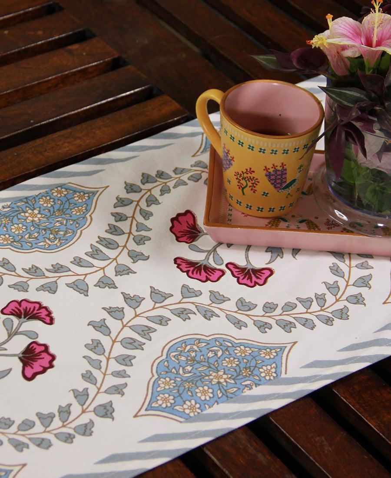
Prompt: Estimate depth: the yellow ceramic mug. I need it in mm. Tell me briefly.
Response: The yellow ceramic mug lies at roughly 684 mm from the camera.

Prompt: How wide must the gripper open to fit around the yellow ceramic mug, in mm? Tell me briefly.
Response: A grasp on the yellow ceramic mug requires a jaw opening of about 83 mm.

